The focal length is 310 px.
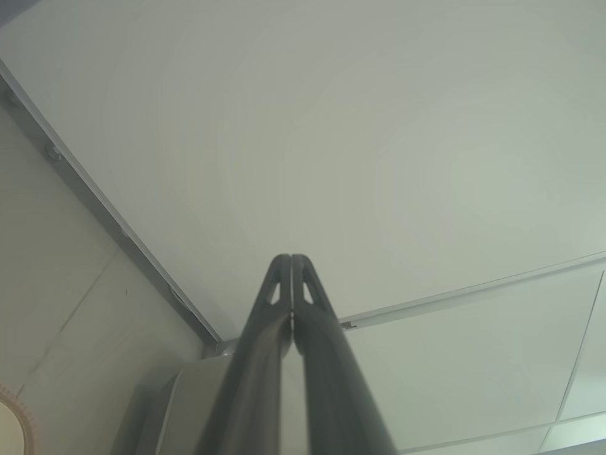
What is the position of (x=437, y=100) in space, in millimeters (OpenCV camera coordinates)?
(254, -240, 592)

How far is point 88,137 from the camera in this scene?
23.11 inches

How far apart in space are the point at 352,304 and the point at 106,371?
0.645 m

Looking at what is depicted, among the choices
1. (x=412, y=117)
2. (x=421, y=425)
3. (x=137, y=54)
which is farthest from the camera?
(x=421, y=425)

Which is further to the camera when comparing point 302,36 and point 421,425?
point 421,425

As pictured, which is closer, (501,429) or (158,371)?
(158,371)

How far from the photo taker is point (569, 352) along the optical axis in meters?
1.056

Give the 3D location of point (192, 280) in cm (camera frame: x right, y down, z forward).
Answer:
(-29.5, 14.4, 81.8)

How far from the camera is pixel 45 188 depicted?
636 mm

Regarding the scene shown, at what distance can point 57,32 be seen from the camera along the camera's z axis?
0.488m

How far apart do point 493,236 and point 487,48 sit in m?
0.448

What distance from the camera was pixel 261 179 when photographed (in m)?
0.661

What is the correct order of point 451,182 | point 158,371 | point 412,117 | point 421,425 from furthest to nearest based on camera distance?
point 421,425, point 158,371, point 451,182, point 412,117

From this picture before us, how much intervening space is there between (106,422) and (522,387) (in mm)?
1431

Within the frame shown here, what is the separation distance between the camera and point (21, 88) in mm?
529

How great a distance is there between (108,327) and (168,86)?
1.775ft

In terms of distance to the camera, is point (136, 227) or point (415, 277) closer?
point (136, 227)

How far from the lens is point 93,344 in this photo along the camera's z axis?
631 mm

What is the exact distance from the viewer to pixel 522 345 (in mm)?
1032

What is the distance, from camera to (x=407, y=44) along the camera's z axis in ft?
1.757

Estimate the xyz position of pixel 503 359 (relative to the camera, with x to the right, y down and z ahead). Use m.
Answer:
(0.719, 0.474, 1.076)

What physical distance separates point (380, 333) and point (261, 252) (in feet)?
1.652

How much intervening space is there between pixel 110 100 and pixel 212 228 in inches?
12.60
